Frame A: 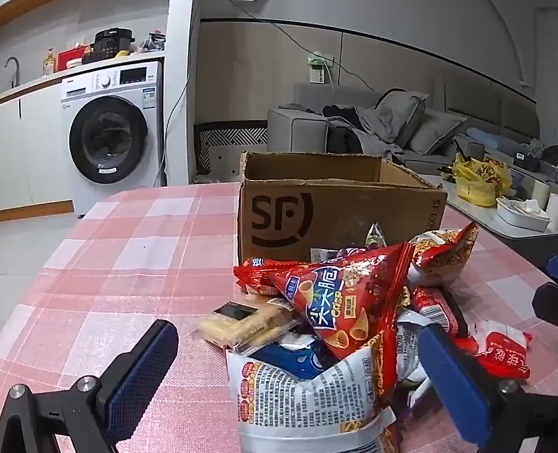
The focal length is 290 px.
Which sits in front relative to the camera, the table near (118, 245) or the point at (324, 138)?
The table near (118, 245)
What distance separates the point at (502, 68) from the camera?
Approximately 2.71 m
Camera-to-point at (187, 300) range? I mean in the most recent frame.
Approximately 0.30 m
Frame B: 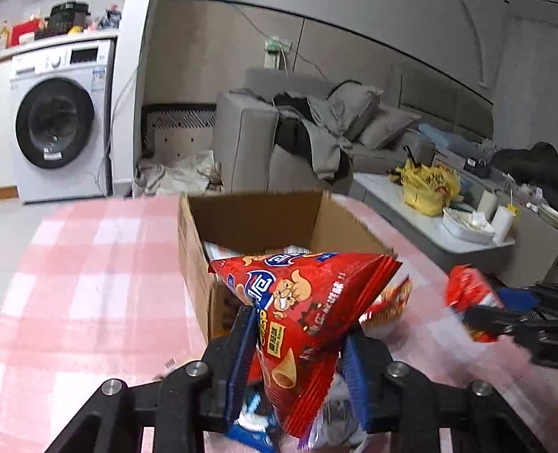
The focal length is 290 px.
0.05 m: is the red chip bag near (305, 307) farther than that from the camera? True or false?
True
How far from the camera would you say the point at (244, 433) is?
Approximately 0.20 m
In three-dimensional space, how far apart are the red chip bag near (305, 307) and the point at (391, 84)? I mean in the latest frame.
Approximately 3.40 m
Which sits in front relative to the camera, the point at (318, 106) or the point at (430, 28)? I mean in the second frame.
The point at (318, 106)
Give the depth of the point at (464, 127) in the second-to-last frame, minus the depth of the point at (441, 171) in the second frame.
1.49 m
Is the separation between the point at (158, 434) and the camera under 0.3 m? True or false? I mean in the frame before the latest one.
True
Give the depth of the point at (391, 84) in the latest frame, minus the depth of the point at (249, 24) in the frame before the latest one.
0.72 m
